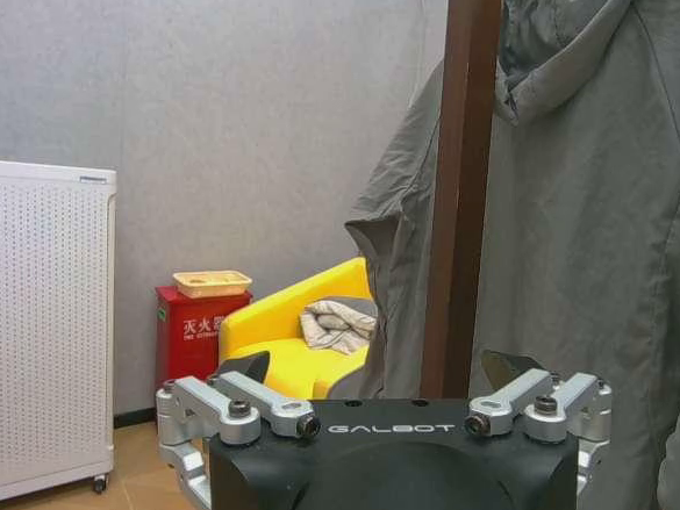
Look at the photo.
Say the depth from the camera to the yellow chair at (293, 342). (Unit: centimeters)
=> roughly 175.5 cm
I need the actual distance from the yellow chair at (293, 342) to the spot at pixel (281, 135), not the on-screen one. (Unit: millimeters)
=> roughly 934 mm
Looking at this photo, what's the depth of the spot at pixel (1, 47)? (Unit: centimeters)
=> roughly 134.3 cm
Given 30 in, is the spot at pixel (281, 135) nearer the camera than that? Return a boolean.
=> false
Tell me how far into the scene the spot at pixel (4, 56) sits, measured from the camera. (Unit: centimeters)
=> roughly 135.1 cm
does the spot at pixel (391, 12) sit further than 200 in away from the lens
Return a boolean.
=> false
